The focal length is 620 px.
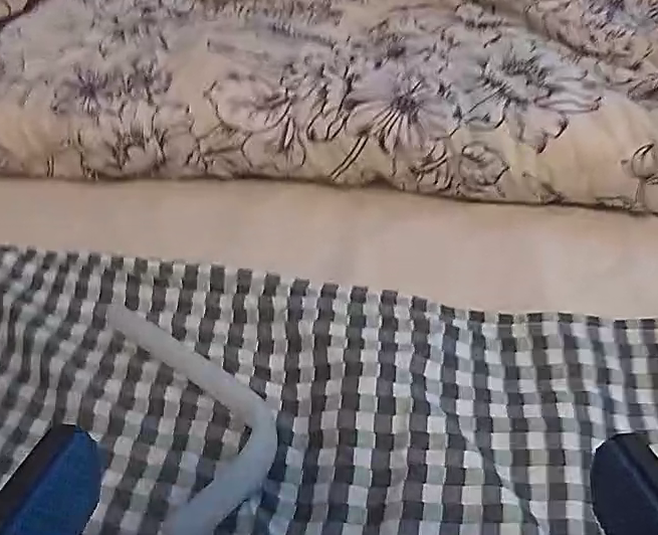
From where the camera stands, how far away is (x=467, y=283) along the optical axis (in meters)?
0.41

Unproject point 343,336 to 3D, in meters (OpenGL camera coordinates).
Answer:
(0.008, -0.039, -0.354)

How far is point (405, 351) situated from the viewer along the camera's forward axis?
34.3 cm

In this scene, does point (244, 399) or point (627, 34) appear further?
point (627, 34)

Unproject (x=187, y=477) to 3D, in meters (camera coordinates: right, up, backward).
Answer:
(-0.072, -0.105, -0.295)

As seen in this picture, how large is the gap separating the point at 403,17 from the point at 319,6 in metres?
0.09

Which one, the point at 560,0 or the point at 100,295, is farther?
the point at 560,0

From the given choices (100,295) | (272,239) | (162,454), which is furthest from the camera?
(272,239)

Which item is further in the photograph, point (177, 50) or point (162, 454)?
point (177, 50)

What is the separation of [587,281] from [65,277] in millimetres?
359

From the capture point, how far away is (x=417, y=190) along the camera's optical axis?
48.0 cm

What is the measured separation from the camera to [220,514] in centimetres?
27.4

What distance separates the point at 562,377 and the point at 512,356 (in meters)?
0.03

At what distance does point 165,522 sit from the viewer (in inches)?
10.90

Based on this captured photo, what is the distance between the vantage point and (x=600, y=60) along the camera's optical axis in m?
0.49

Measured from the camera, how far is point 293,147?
1.522 ft

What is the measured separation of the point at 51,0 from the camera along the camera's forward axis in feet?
2.09

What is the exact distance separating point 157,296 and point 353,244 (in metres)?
0.14

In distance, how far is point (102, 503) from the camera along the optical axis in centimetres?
28.0

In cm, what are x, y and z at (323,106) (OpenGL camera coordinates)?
(-0.4, 12.1, -45.8)

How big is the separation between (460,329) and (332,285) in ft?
0.28

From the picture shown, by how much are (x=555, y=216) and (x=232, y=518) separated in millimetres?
329

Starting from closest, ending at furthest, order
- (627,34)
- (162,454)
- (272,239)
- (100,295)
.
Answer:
1. (162,454)
2. (100,295)
3. (272,239)
4. (627,34)
